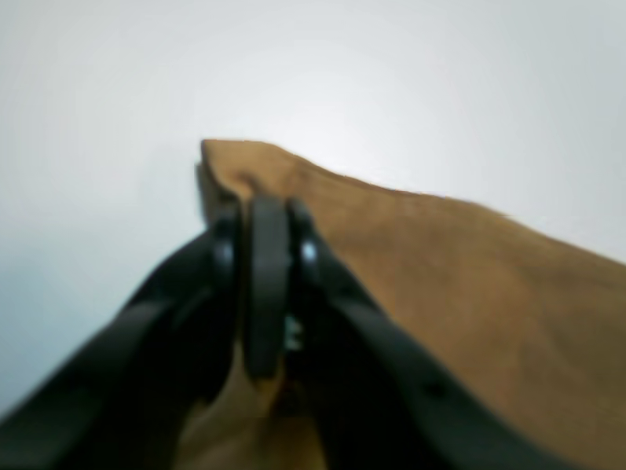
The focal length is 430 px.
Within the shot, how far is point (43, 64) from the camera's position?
12.5 cm

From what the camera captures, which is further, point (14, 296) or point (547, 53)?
point (547, 53)

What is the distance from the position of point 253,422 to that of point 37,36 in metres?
0.134

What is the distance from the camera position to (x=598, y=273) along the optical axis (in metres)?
0.137

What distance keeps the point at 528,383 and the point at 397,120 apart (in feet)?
0.282

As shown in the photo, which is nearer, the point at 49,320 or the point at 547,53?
the point at 49,320

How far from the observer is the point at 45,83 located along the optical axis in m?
0.124

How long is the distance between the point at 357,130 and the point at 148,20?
75 millimetres

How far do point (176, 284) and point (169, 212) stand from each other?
43mm

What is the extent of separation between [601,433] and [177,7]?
18.0 cm

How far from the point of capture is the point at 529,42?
15.2 cm

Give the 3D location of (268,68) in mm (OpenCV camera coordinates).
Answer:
(-15, -52, 136)

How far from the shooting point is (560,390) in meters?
0.130

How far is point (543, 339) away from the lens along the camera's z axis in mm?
133

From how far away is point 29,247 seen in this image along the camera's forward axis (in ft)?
0.371

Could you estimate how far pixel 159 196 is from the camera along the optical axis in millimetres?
122

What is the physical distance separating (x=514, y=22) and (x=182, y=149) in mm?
116

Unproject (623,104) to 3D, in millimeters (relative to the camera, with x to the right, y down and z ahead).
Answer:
(97, -41, 151)

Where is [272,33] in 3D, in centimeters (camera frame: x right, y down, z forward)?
(-1.3, -6.4, 13.9)

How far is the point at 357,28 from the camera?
14.4 cm
